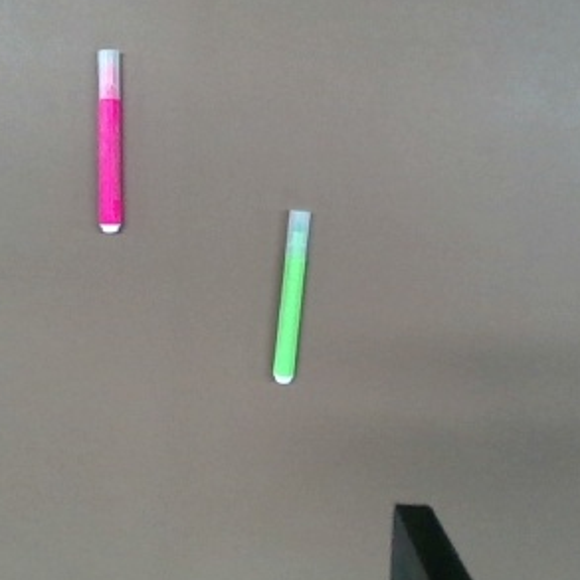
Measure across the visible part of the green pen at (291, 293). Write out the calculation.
Real size ~ 13.3 cm
Edge pixels: (282, 383), (301, 210)
Size in pixels = sqrt((301 - 282)**2 + (383 - 210)**2) = 174 px
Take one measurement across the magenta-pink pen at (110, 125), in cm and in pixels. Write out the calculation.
Real size ~ 13.3 cm
Edge pixels: (110, 50), (110, 232)
Size in pixels = 232 - 50 = 182 px
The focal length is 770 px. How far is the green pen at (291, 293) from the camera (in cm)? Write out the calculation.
Distance = focal length * real size / size in pixels = 770 * 13.3 / 174 = 58.9 cm
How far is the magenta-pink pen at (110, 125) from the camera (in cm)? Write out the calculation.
Distance = focal length * real size / size in pixels = 770 * 13.3 / 182 = 56.3 cm
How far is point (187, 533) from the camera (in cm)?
60.8
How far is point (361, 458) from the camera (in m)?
0.60
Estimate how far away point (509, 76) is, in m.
0.57
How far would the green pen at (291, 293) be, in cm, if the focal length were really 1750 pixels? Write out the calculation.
Distance = focal length * real size / size in pixels = 1750 * 13.3 / 174 = 133.8 cm
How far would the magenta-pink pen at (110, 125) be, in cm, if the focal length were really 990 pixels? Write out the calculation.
Distance = focal length * real size / size in pixels = 990 * 13.3 / 182 = 72.3 cm
